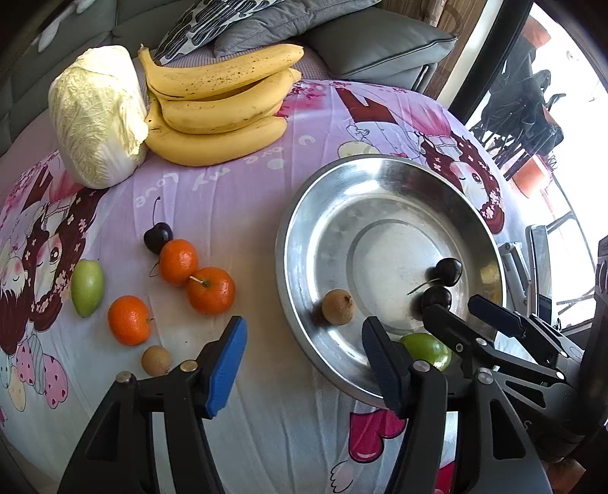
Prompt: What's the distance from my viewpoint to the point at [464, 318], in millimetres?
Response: roughly 190 millimetres

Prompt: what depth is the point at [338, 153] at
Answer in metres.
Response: roughly 0.242 metres

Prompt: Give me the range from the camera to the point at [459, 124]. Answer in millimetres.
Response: roughly 340 millimetres

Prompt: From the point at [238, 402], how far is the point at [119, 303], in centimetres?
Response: roughly 11.7 centimetres

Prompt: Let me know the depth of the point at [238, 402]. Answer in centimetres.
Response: roughly 14.5 centimetres

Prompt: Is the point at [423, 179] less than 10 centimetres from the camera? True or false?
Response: false

